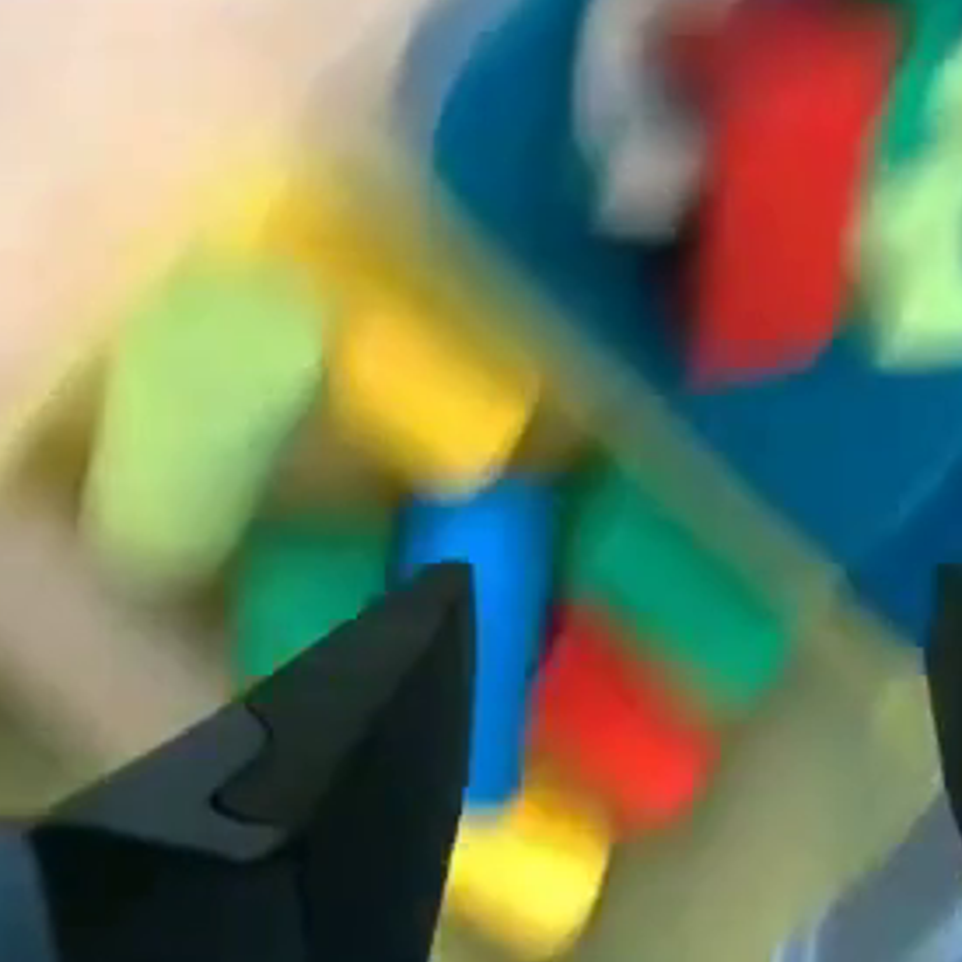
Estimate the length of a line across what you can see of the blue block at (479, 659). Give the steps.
Actual span ≈ 5.6 cm
Edge pixels: (479, 491), (479, 806)
Span in the image = 806 − 491 = 315 px
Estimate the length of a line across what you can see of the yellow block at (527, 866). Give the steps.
Actual span ≈ 3.8 cm
Edge pixels: (492, 937), (564, 793)
Span in the image = √((564 − 492)² + (937 − 793)²) = 161 px
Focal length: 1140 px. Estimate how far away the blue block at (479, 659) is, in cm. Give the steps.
Depth = focal length × actual span ÷ span in the image = 1140 × 5.6 ÷ 315 = 20.3 cm
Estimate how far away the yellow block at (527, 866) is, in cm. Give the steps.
Depth = focal length × actual span ÷ span in the image = 1140 × 3.8 ÷ 161 = 26.9 cm
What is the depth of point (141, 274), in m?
0.202
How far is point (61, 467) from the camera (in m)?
0.209
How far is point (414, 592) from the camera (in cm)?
9.5
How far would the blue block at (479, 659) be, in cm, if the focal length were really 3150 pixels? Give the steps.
Depth = focal length × actual span ÷ span in the image = 3150 × 5.6 ÷ 315 = 56.0 cm
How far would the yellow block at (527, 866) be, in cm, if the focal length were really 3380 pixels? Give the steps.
Depth = focal length × actual span ÷ span in the image = 3380 × 3.8 ÷ 161 = 79.8 cm
